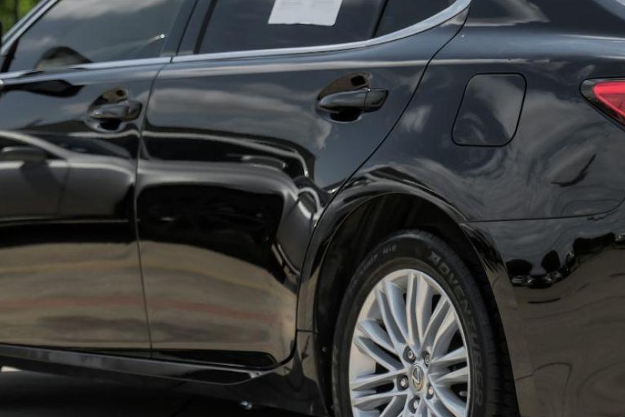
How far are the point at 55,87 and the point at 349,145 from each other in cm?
144

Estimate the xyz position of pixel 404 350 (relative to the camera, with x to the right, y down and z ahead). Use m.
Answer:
(0.22, 0.34, 4.51)

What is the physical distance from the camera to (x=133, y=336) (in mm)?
5401

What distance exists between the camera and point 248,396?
199 inches

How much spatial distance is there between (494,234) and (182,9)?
1.61 m

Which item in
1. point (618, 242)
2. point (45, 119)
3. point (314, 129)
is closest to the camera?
point (618, 242)

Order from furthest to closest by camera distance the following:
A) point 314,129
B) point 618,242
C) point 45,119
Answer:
point 45,119 → point 314,129 → point 618,242

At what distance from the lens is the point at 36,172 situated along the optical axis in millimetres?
5680

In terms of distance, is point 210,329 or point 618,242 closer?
point 618,242

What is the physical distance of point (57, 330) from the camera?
18.7ft

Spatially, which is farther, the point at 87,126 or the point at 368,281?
the point at 87,126

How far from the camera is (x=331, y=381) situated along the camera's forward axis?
4771mm

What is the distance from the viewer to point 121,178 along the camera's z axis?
5358 mm

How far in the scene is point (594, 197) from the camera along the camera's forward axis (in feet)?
13.1

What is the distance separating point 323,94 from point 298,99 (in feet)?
0.31

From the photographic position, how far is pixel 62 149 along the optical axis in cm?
559

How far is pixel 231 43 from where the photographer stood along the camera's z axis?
5201 millimetres

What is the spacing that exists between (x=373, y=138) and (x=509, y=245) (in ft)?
1.78

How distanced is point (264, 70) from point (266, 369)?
31.1 inches

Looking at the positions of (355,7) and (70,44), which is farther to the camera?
(70,44)

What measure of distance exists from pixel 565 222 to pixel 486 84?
0.41 meters

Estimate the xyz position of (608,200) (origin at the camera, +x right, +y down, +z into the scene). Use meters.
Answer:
(0.62, -0.02, 3.98)

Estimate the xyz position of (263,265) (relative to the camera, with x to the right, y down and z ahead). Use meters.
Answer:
(-0.13, 0.15, 4.89)
